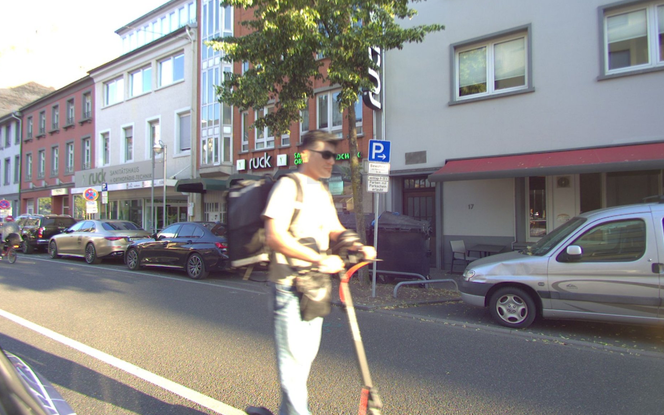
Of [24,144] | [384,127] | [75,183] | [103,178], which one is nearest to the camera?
[384,127]

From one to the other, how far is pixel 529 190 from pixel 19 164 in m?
34.7

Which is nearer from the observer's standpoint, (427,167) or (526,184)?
(526,184)

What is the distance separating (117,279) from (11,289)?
1.98 m

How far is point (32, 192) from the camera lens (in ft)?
85.5

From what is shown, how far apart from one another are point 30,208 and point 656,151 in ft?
117

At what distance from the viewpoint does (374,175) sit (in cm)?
673

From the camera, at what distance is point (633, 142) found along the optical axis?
26.0ft

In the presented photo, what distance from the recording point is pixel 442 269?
33.2ft

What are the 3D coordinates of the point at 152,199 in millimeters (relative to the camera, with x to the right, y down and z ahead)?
(-9193, -399, 18224)

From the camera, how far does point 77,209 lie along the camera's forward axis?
902 inches

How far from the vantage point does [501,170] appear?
7.61 meters

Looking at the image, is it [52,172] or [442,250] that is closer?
[442,250]

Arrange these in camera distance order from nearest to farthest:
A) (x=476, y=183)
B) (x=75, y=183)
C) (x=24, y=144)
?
1. (x=476, y=183)
2. (x=75, y=183)
3. (x=24, y=144)

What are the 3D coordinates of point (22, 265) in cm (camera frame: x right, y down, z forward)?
(-1006, 185, 1145)

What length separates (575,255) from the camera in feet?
15.3

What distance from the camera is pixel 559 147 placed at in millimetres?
8744

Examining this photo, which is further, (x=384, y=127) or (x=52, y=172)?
(x=52, y=172)

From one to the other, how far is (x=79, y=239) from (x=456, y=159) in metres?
12.6

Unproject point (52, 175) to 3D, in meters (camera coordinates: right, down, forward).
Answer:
(-19.43, -2.15, 24.55)

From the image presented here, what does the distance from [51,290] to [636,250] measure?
1033 centimetres

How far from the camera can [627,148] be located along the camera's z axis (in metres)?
7.63

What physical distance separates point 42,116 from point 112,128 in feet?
35.9
